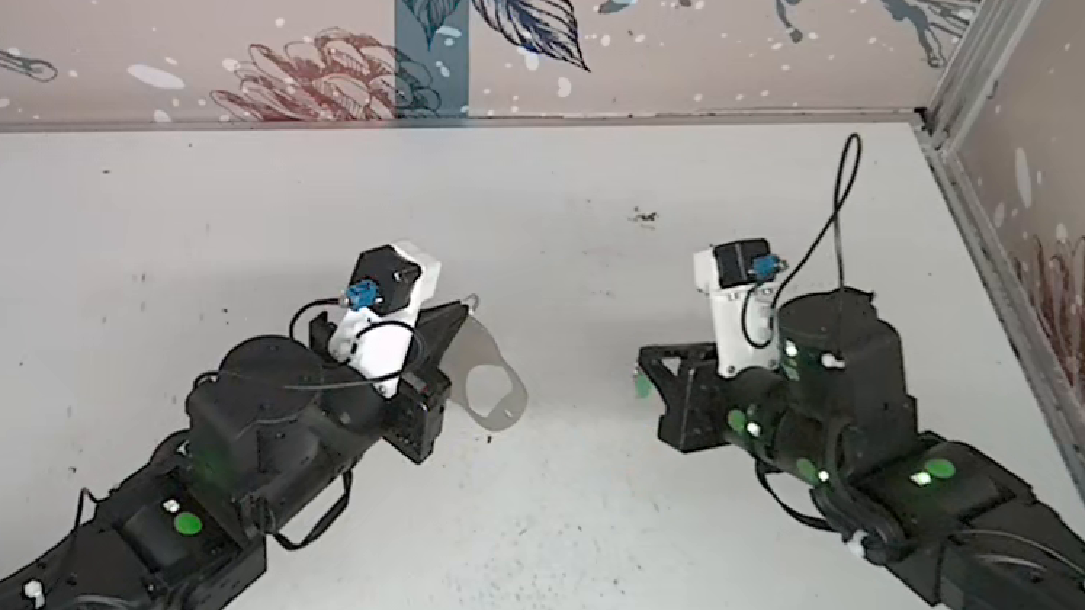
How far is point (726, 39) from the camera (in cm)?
122.1
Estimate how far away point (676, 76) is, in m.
1.24
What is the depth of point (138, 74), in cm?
125.6
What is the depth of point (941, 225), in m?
1.15
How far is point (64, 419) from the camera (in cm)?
100.9
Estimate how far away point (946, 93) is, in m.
1.24
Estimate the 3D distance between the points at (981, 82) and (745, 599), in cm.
69.1
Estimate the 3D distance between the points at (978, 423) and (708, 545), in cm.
29.7
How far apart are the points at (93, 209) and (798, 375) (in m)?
0.81
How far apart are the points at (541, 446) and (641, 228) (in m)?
0.30
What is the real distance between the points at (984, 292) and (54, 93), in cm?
105.7
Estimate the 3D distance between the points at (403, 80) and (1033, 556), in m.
0.86
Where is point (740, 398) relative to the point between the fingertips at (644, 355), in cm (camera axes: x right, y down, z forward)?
3.7, 1.4, -11.6
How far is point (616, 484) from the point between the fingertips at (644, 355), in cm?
18.5
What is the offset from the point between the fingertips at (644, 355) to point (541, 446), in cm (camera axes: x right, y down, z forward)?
-5.9, 10.5, 15.1
